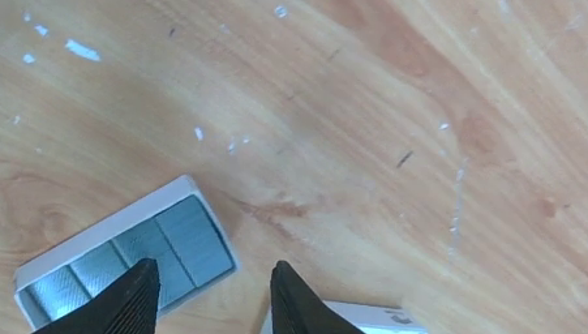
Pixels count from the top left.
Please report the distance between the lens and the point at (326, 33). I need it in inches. 6.5
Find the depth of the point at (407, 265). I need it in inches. 8.0
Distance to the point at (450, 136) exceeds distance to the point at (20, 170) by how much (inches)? 2.1
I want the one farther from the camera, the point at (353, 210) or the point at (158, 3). point at (353, 210)
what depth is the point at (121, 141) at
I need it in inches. 5.9
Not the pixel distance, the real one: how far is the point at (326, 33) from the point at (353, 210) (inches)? 2.3
